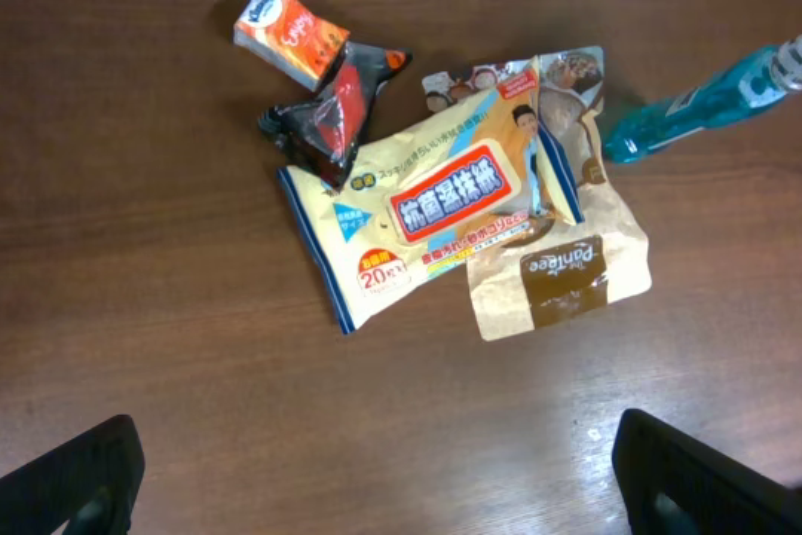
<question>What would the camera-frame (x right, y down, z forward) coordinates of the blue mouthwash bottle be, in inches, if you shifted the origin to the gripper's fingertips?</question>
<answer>(10.1, -6.3, 8.0)</answer>
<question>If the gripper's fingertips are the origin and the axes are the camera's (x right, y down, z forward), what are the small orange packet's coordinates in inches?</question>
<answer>(-2.5, -8.1, 10.4)</answer>
